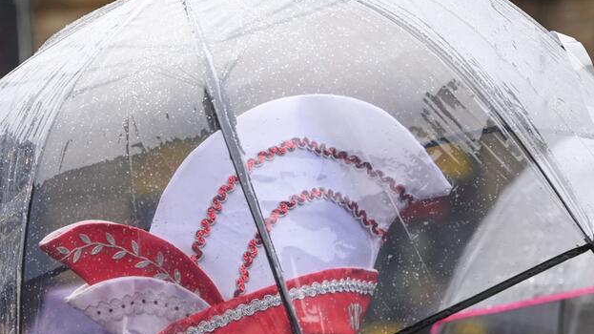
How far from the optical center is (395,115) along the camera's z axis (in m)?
3.96

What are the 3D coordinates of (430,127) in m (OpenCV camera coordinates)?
(0.19, -0.06, 3.99)

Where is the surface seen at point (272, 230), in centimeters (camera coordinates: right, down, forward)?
(-3, 9, 380)

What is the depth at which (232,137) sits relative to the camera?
3862mm

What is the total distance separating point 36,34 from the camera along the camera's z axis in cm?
2237

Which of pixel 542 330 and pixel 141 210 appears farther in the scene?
pixel 542 330

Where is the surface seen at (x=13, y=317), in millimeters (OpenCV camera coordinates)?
(-421, 223, 4061)

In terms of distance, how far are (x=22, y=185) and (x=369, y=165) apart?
0.56 metres

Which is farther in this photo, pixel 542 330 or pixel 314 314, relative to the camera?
pixel 542 330

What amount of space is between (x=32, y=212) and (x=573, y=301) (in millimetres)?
4301

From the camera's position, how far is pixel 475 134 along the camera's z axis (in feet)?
13.2

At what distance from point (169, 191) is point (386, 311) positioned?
39cm

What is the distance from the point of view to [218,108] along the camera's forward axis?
3.88 metres

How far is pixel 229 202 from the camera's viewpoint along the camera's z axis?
3901 millimetres

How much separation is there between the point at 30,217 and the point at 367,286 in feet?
1.85

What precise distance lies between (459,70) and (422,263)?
0.38 meters

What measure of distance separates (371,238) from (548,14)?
22.0 m

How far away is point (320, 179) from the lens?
3917 mm

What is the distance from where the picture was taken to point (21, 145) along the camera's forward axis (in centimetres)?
424

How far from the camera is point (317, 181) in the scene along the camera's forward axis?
12.8 ft
